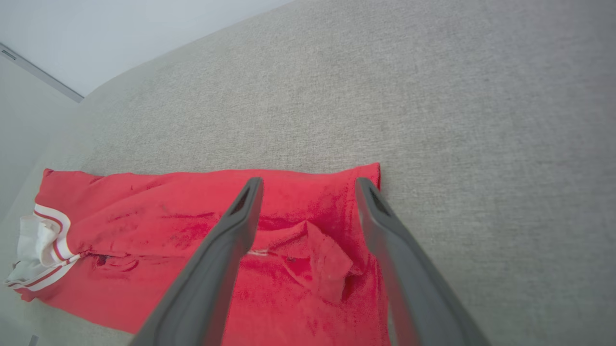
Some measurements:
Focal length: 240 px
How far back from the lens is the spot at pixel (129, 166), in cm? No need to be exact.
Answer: Maybe 28 cm.
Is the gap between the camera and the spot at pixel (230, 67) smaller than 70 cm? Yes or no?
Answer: yes
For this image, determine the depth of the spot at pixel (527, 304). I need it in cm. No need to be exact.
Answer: Somewhere near 11 cm.
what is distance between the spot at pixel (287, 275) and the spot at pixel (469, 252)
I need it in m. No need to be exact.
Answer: About 0.11 m, straight-line.
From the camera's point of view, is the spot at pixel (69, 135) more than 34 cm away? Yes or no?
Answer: yes
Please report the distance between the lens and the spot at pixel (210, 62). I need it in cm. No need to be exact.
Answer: The spot at pixel (210, 62) sits about 34 cm away.
